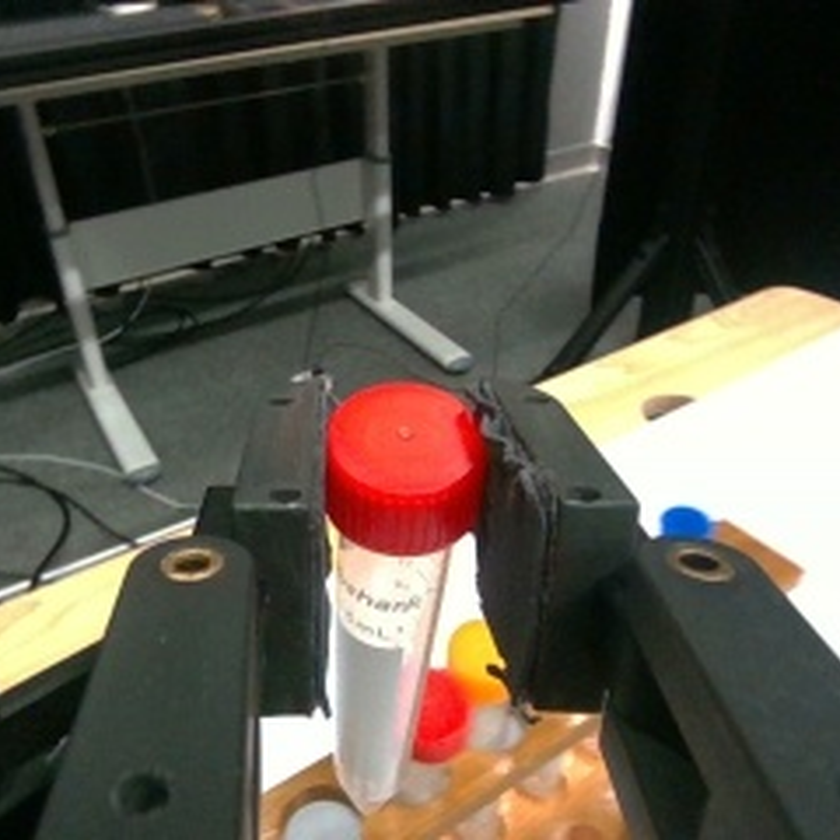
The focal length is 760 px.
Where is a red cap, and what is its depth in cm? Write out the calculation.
Pixel: (446, 712)
Edges: (437, 760), (451, 678)
Size in the image = sqrt((451 - 437)**2 + (760 - 678)**2) = 83 px
Actual size ~ 2.0 cm
Distance = focal length * actual size / size in the image = 760 * 2.0 / 83 = 18.3 cm
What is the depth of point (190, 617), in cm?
6.4
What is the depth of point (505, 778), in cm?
21.9
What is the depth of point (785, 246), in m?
1.339
